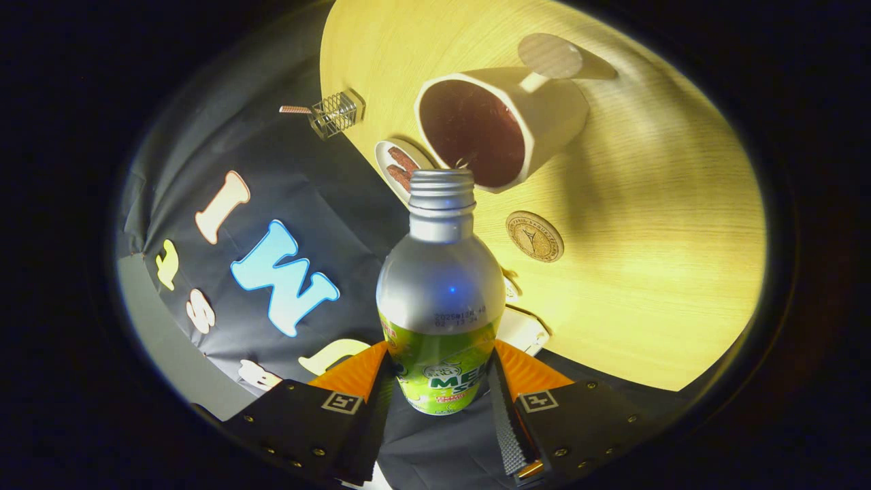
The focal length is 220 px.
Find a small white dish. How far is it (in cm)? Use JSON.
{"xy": [388, 143], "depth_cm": 38.0}
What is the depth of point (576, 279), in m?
0.347
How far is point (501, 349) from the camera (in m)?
0.122
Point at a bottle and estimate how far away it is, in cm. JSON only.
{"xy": [439, 291], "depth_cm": 8.4}
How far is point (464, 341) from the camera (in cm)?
9.1
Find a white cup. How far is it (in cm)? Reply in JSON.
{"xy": [548, 109], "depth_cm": 9.4}
